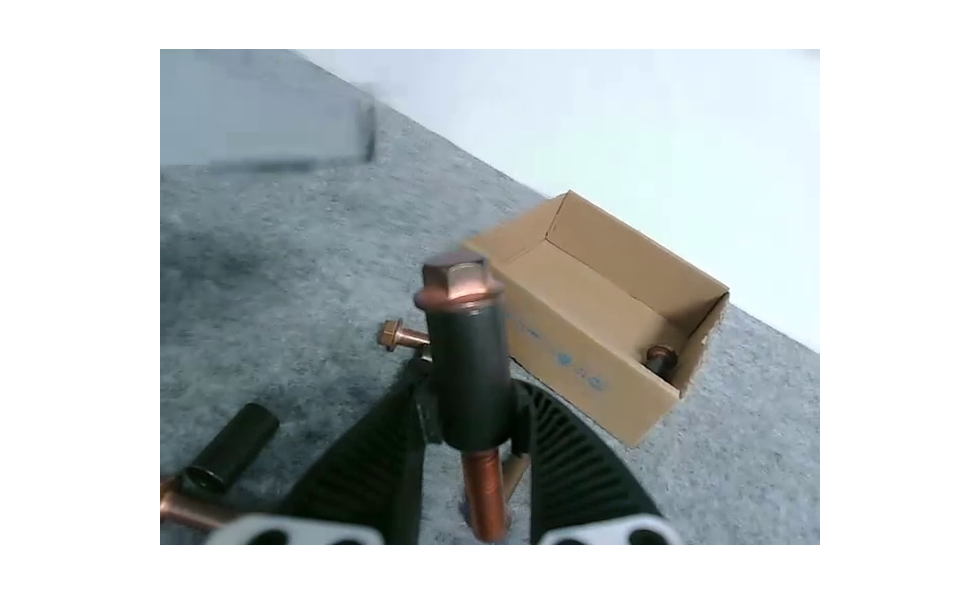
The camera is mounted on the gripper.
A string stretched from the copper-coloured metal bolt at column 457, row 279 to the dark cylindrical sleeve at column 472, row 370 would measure 0.8 inches.
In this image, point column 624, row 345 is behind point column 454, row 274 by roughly 9.2 inches.
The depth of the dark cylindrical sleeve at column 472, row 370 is 4.1 inches.
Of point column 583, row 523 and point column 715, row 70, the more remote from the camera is point column 715, row 70.
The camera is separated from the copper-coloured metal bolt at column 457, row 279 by 4.0 inches.
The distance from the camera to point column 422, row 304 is 4.1 inches.
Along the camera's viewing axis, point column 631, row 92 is 16.3 inches out.
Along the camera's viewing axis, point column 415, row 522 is 3.6 inches out.
